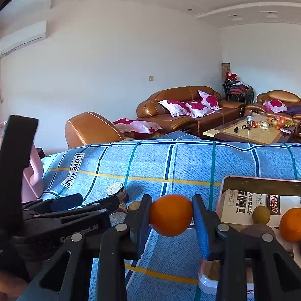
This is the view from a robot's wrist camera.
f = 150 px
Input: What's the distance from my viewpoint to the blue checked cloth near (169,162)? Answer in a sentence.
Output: The depth of the blue checked cloth near (169,162) is 0.9 feet.
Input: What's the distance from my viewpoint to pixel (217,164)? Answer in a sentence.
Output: The depth of pixel (217,164) is 0.8 feet.
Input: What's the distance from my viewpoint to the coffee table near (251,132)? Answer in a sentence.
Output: The depth of the coffee table near (251,132) is 4.0 feet.
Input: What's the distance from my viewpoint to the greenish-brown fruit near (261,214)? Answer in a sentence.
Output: The depth of the greenish-brown fruit near (261,214) is 0.5 feet.
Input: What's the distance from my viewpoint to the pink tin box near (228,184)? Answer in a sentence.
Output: The depth of the pink tin box near (228,184) is 0.6 feet.
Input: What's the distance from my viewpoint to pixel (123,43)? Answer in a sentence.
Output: The depth of pixel (123,43) is 6.7 feet.
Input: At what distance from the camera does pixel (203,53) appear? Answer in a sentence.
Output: The depth at pixel (203,53) is 9.9 feet.
